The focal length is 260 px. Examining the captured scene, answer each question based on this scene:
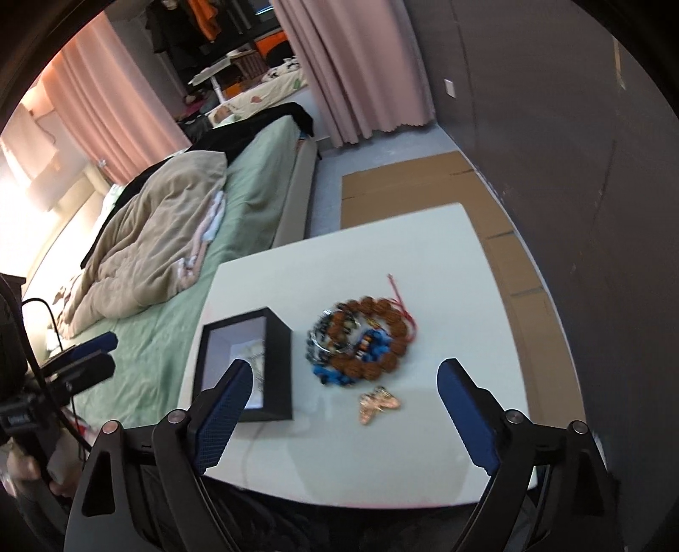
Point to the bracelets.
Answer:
[361,335]

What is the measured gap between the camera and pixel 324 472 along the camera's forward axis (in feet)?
0.686

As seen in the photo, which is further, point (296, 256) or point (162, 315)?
point (162, 315)

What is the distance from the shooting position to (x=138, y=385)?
0.368m

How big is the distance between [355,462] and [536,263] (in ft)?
2.726

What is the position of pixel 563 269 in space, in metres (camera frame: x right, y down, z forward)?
(0.601, -0.060, 0.525)

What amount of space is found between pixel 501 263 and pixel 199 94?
2820 mm

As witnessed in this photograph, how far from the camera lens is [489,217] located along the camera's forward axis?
86.8cm

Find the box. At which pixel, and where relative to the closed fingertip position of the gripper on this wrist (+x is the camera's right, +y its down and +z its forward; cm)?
(278,361), offset (-7.0, 3.7, 13.7)

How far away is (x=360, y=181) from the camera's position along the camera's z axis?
128.6 cm

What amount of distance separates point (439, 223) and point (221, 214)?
1.773ft

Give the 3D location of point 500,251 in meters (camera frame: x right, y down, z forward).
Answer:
(0.538, -0.139, 0.771)

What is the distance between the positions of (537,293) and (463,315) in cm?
61.0

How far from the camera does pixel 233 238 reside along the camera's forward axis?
560mm

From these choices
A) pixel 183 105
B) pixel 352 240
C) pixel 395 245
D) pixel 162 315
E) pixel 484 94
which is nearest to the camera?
pixel 395 245

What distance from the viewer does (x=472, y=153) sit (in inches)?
40.11

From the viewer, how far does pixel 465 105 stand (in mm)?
849

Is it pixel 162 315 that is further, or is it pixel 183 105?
pixel 183 105

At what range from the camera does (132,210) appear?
65.5cm

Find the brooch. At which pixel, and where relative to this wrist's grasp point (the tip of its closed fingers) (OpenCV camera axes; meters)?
(377,404), offset (0.032, 0.071, 0.105)
